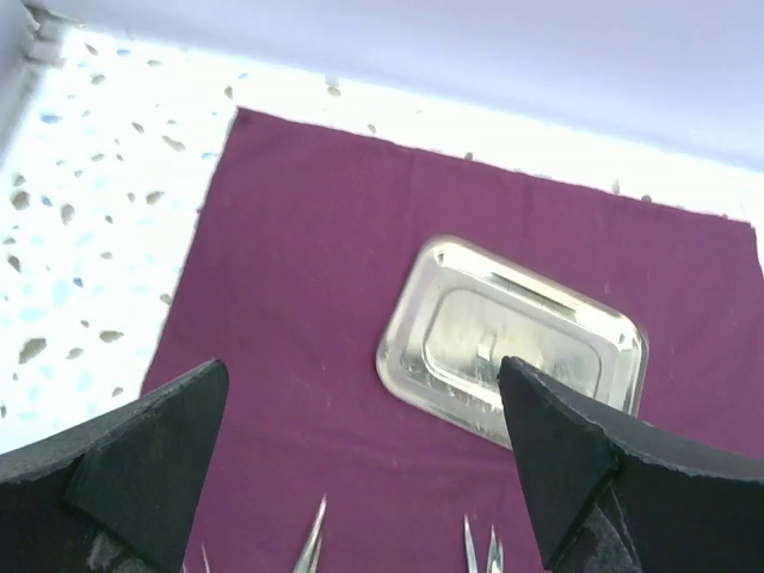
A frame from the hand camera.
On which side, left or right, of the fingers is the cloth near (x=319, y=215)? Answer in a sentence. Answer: To reach the cloth near (x=319, y=215), the hand has to go left.
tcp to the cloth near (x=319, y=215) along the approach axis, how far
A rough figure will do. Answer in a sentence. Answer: In the pointing direction, the distance still to close between the jaws and the cloth near (x=319, y=215) is 11 in.
